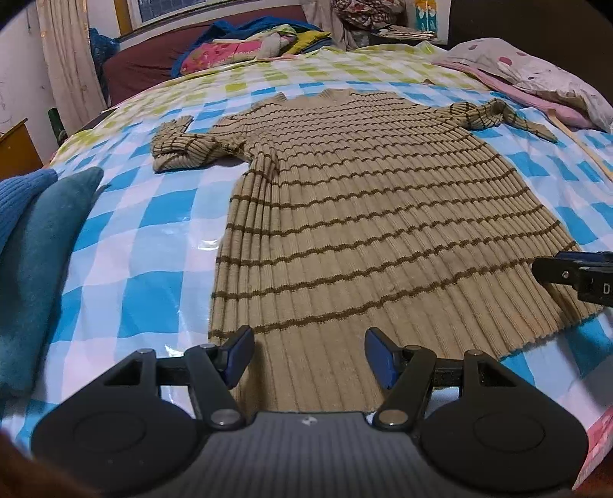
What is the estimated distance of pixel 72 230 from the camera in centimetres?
24.7

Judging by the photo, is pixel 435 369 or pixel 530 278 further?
pixel 530 278

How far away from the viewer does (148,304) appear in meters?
0.19

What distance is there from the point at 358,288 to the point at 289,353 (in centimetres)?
6.1

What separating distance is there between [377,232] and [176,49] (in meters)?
2.18

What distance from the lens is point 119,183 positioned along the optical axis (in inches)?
12.93

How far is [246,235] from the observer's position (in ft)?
0.72

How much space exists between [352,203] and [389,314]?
10.9 cm

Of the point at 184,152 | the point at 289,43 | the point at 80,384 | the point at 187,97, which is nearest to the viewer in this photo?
the point at 80,384

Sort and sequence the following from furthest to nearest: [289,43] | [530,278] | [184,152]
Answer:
[289,43], [184,152], [530,278]

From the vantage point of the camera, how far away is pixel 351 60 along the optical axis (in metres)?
0.81

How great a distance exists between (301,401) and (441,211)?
0.19 meters

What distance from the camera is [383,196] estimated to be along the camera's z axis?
242 mm

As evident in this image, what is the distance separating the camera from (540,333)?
0.14m

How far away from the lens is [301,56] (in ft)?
3.14

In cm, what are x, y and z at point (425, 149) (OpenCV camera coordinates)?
(13.6, -13.5, 29.2)

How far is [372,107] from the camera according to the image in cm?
41.2

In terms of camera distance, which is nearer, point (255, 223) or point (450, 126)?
point (255, 223)

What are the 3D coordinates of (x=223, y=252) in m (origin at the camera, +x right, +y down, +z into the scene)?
(-0.064, -0.011, 0.208)

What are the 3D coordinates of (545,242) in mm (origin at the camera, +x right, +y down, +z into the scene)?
(217, -22, 194)

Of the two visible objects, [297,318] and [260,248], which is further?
[260,248]

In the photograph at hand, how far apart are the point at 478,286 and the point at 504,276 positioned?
0.099 feet

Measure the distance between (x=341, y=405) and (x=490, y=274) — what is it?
0.460 ft
